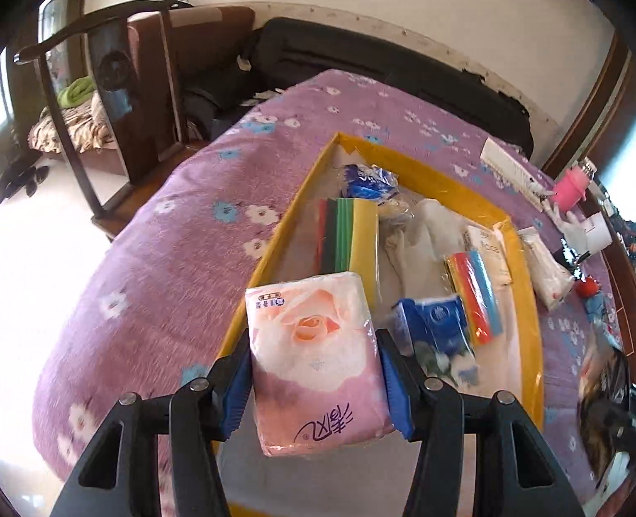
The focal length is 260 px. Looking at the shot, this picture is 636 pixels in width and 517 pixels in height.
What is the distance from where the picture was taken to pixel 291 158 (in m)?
0.258

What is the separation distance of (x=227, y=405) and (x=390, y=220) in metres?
0.176

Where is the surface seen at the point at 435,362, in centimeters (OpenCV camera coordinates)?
(7.5, 6.5, 14.0)

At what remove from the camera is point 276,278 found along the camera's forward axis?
0.168 m

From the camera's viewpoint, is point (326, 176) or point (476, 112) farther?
point (476, 112)

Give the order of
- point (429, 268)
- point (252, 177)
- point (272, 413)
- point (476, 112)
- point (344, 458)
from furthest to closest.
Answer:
point (476, 112) → point (252, 177) → point (429, 268) → point (344, 458) → point (272, 413)

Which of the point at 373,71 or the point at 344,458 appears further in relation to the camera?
the point at 373,71

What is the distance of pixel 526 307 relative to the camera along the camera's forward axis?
17.9cm

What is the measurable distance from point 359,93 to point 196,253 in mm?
487

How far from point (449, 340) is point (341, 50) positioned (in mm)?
1551

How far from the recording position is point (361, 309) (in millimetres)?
110

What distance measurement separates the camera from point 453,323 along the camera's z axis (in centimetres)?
15.6

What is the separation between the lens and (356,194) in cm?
21.2

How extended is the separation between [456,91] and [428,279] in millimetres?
1517

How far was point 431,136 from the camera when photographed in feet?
1.366

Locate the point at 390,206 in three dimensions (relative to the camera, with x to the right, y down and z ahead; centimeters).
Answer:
(6.0, -4.3, 20.3)

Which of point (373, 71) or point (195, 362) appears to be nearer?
point (195, 362)

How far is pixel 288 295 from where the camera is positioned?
0.362 feet

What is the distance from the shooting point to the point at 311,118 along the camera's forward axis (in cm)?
32.1

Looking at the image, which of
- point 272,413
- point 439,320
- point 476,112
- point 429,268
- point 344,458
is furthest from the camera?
point 476,112

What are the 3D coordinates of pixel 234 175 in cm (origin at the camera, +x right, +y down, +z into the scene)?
(-7.8, -7.8, 22.1)

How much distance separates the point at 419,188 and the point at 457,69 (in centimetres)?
157.6

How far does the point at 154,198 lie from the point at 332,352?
0.672 feet
